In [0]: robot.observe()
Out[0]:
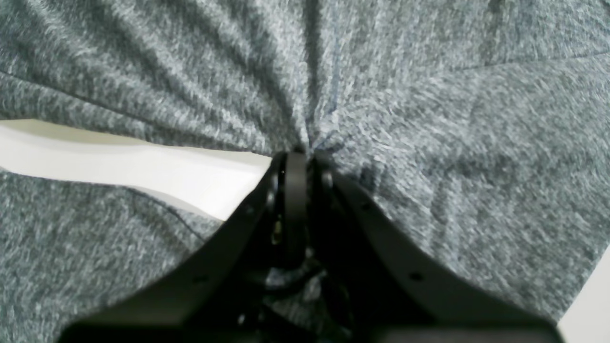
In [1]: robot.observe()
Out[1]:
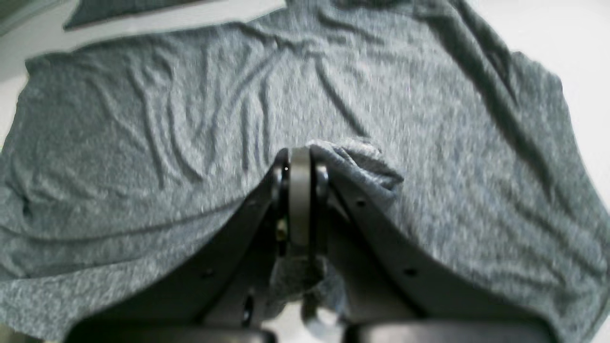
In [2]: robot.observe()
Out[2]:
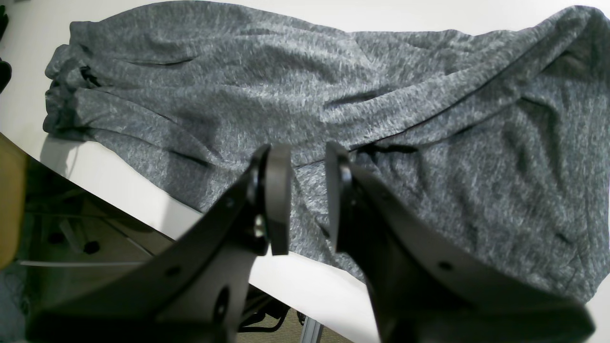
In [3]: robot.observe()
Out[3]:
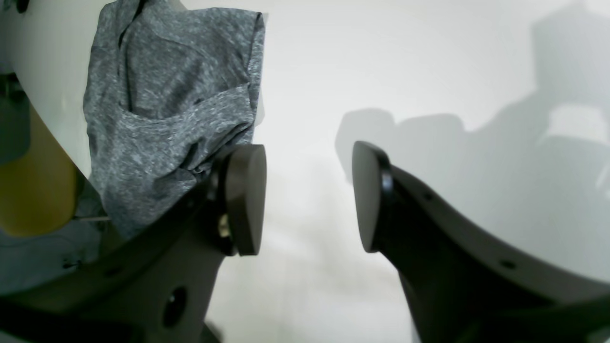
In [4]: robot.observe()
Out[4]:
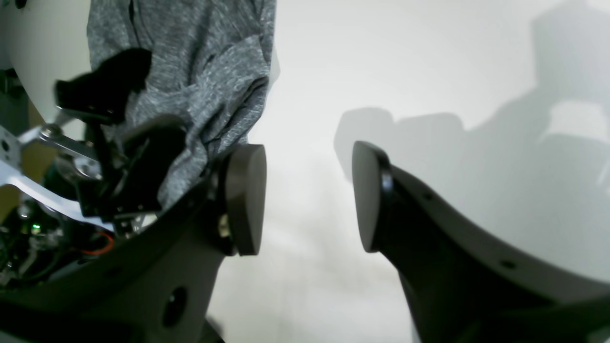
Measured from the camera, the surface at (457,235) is 61mm away.
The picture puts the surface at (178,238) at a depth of 66mm.
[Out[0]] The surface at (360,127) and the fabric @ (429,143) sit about 36mm from each other.
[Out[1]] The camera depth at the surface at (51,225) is 270mm.
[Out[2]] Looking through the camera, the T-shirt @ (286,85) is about 220mm away.
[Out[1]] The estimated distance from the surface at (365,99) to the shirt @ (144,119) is 253mm.
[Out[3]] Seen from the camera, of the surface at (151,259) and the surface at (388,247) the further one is the surface at (388,247).
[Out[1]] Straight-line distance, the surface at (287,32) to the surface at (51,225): 335mm.
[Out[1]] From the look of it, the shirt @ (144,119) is 303mm from the camera.
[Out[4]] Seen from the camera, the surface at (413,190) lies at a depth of 79mm.
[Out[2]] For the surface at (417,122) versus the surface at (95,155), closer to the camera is the surface at (417,122).
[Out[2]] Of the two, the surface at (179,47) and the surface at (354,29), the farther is the surface at (179,47).
